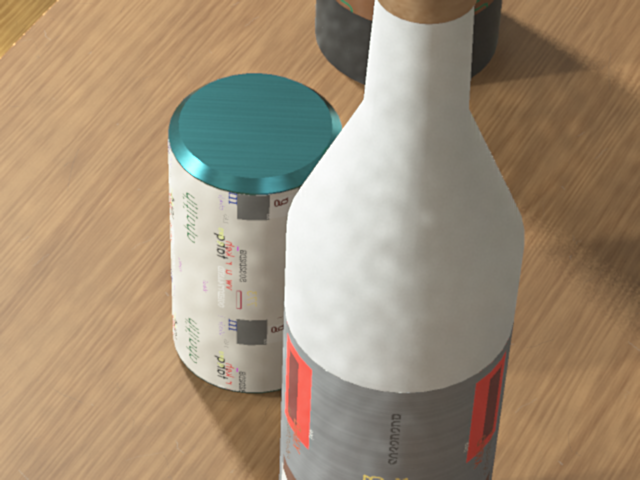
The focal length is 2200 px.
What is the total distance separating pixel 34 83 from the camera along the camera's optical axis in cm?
102.1

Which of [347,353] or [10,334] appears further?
[10,334]

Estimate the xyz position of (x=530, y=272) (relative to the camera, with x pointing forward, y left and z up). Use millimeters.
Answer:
(947, -91, -14)

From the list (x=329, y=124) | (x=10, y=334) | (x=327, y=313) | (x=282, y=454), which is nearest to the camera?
(x=327, y=313)

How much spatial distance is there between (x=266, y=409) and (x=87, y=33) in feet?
0.81

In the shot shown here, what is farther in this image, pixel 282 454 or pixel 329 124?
pixel 329 124

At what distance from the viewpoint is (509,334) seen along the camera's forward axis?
71.8 cm

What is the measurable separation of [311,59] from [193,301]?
211 millimetres

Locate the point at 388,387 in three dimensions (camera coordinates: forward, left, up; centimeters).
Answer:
(70.0, -2.2, -4.7)

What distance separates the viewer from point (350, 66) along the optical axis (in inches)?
40.35

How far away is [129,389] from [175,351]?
0.090ft

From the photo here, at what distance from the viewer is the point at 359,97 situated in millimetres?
1021

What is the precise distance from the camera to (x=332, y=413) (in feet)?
2.36

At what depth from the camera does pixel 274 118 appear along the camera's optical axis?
830 mm

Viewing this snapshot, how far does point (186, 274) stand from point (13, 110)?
189mm

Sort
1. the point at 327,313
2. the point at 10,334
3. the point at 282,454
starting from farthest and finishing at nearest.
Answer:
the point at 10,334 > the point at 282,454 > the point at 327,313

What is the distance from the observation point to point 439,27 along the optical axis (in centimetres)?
62.4

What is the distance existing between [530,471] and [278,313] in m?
0.12

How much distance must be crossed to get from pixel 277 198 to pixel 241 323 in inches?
2.74

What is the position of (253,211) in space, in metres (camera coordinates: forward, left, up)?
(0.814, 0.025, 0.011)

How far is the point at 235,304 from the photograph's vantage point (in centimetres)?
85.2

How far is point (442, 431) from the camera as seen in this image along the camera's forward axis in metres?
0.72

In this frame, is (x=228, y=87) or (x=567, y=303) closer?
(x=228, y=87)
